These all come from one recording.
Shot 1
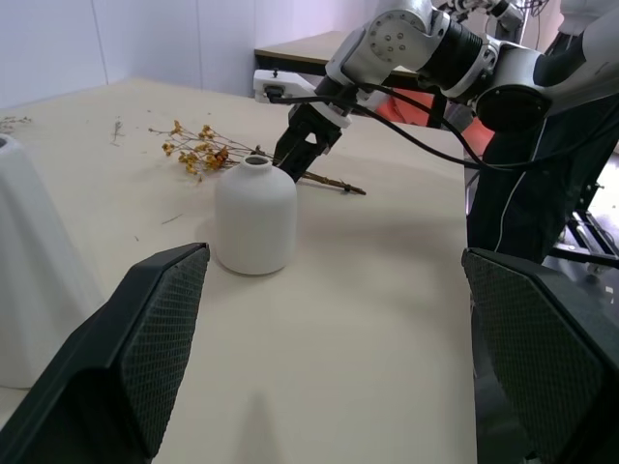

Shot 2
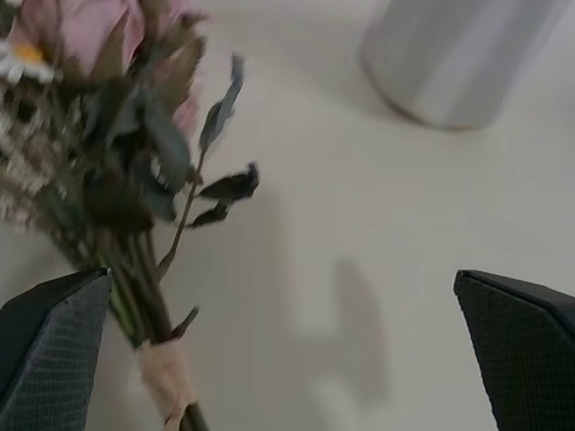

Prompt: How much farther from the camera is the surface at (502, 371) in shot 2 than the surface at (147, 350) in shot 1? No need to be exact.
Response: 2 centimeters

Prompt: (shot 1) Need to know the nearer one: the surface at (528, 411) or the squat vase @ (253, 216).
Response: The surface at (528, 411)

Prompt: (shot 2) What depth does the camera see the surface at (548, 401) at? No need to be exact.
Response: About 8 centimeters

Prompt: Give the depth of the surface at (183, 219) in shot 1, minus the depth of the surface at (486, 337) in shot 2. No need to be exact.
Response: 31 centimeters

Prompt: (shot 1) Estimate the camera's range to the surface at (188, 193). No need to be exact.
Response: About 45 centimeters

